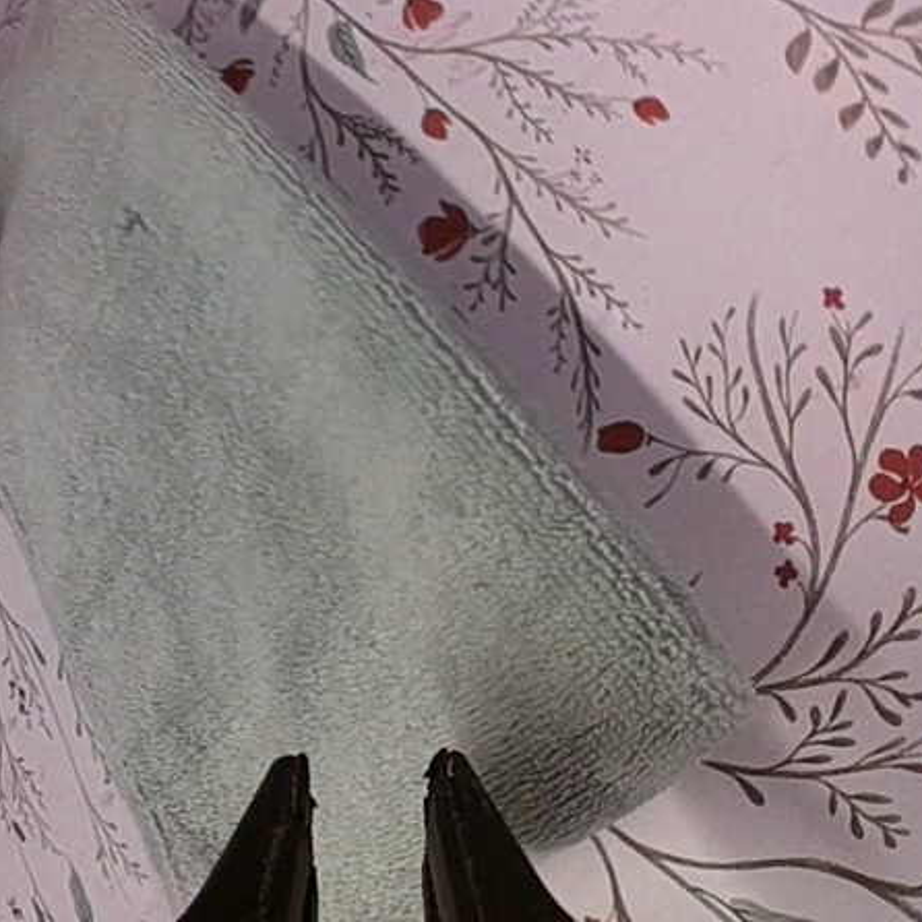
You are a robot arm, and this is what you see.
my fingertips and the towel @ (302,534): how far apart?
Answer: Approximately 5.5 centimeters.
